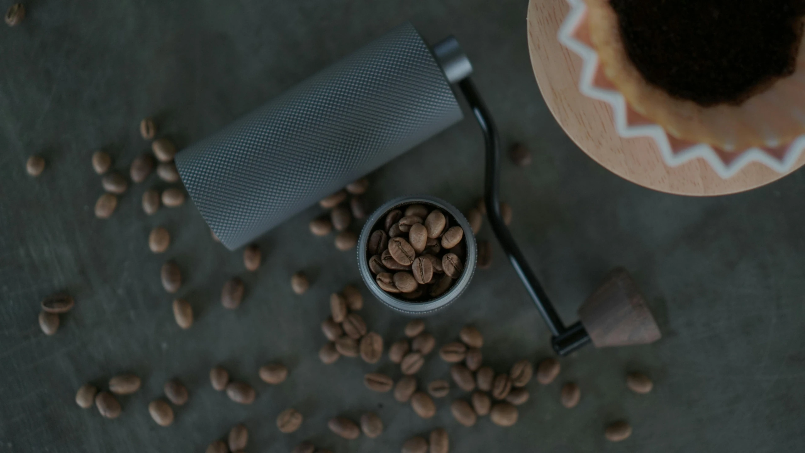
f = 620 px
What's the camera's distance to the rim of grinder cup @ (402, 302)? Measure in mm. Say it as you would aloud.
Two hundred seventy-two millimetres.
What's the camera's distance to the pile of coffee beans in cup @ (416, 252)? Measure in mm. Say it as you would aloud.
Two hundred seventy-six millimetres.
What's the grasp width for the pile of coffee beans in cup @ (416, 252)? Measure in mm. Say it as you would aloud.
Forty-five millimetres.
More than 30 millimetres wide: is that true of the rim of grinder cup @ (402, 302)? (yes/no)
Yes.
